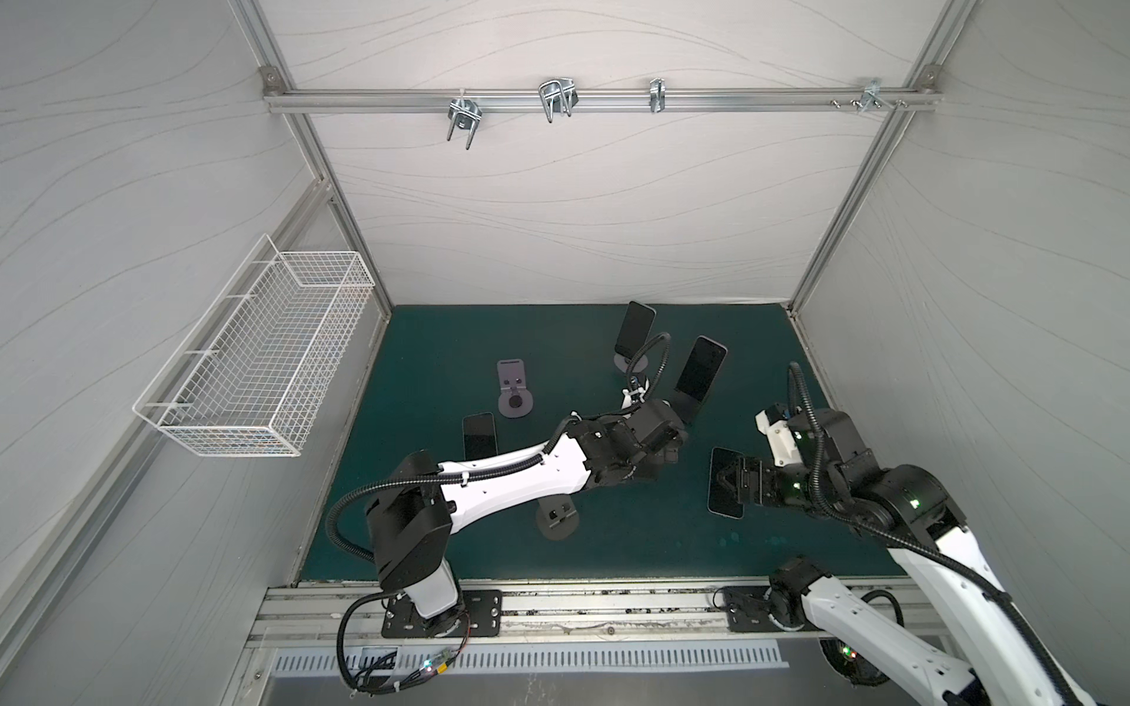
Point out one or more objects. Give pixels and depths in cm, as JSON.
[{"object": "front left teal phone", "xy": [723, 482], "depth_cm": 66.5}, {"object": "purple phone", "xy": [698, 378], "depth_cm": 98.0}, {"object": "white slotted cable duct", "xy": [625, 657], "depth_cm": 71.6}, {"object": "back centre phone", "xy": [637, 322], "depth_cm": 101.3}]
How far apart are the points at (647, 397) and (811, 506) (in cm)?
24.8
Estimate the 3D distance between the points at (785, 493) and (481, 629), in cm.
54.9
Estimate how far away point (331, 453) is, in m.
0.99
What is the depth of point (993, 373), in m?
0.69
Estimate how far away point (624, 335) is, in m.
1.05
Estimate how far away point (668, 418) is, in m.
0.61
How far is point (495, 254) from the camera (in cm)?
112.8
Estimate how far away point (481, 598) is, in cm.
76.2
